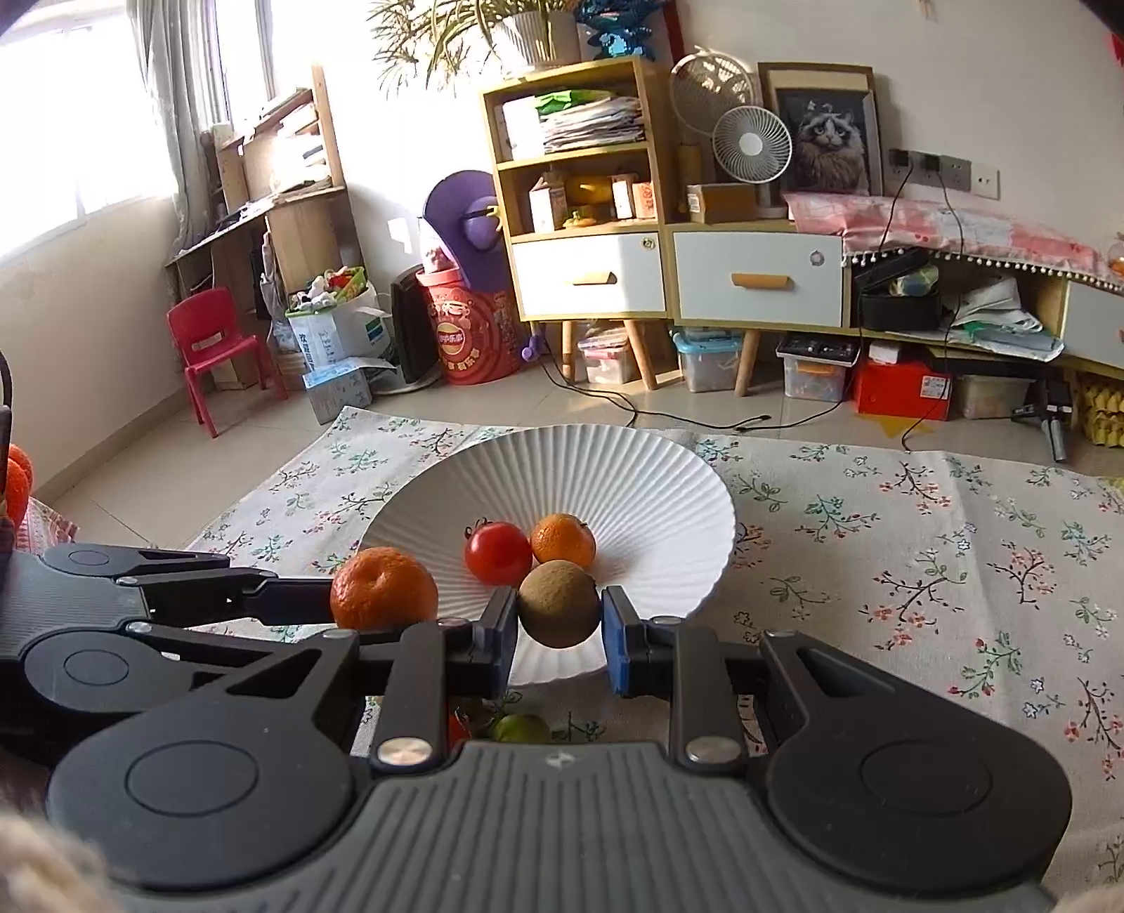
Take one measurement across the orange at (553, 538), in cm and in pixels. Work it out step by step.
True size ≈ 3.5 cm
Edges: (531, 535), (595, 544)
Size in the image = √((595 − 531)² + (544 − 535)²) = 65 px
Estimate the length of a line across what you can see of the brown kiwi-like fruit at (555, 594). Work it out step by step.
True size ≈ 2.4 cm
Edges: (546, 561), (570, 646)
Size in the image = √((570 − 546)² + (646 − 561)²) = 88 px
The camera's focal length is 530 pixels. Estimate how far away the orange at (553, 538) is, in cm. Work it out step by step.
Depth = focal length × true size / size in the image = 530 × 3.5 / 65 = 28.5 cm
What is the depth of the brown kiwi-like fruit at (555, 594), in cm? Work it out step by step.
Depth = focal length × true size / size in the image = 530 × 2.4 / 88 = 14.5 cm
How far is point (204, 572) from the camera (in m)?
0.162
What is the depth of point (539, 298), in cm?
123.6
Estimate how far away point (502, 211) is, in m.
1.137
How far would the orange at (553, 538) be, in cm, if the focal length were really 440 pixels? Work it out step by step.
Depth = focal length × true size / size in the image = 440 × 3.5 / 65 = 23.7 cm
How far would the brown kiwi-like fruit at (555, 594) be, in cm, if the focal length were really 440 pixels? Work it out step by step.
Depth = focal length × true size / size in the image = 440 × 2.4 / 88 = 12.0 cm
